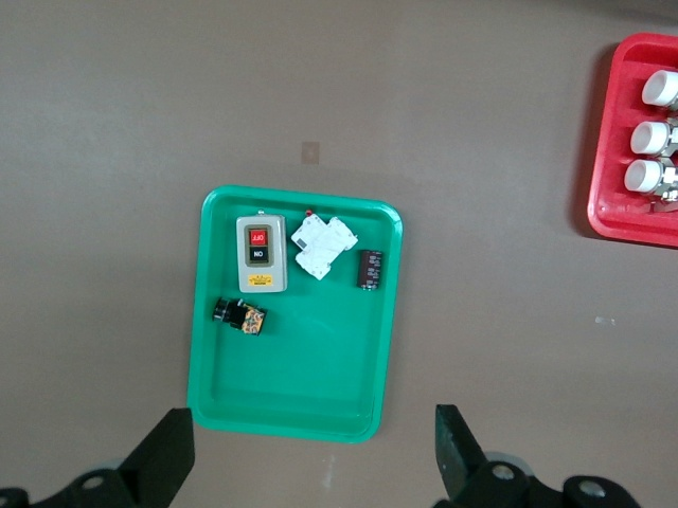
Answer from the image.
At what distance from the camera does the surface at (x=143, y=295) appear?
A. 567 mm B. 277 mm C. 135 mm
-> A
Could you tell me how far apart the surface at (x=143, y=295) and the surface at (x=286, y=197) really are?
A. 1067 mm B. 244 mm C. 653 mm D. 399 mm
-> B
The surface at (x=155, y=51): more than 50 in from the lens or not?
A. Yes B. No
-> B
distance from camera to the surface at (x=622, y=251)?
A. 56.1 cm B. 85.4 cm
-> A
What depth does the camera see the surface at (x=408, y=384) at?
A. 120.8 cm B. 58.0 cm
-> B
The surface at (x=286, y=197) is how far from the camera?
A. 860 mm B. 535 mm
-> B
